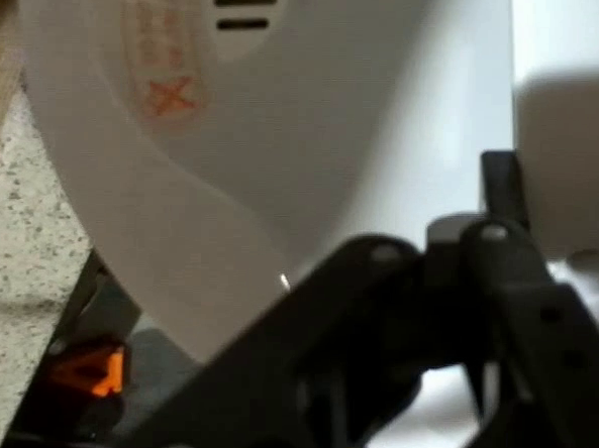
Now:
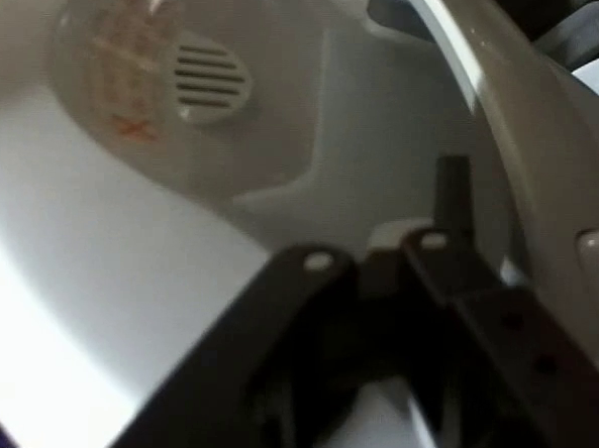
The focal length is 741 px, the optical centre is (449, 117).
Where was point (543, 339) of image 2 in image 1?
on the gripper
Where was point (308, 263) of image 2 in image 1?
on the gripper
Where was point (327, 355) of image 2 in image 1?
on the gripper
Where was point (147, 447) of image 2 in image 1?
on the gripper
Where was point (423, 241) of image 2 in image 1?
on the gripper
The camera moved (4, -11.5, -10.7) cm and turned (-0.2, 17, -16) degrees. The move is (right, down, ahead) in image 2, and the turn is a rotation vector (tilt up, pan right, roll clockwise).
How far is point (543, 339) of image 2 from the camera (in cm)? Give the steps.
Same point in image 1: it moves with the camera, so can't triangulate
Estimated depth ≈ 9.3 cm
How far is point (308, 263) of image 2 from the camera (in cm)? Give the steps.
Same point in image 1: it moves with the camera, so can't triangulate
Estimated depth ≈ 11.4 cm
